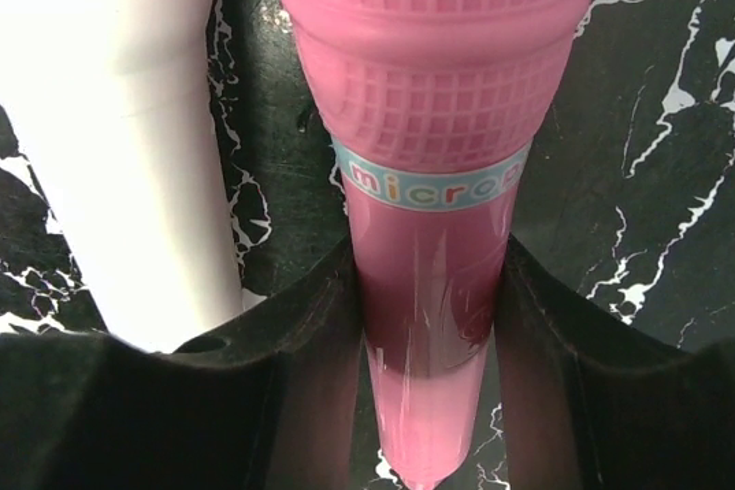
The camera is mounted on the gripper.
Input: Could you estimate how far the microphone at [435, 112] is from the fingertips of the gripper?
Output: It's 8.2 cm.
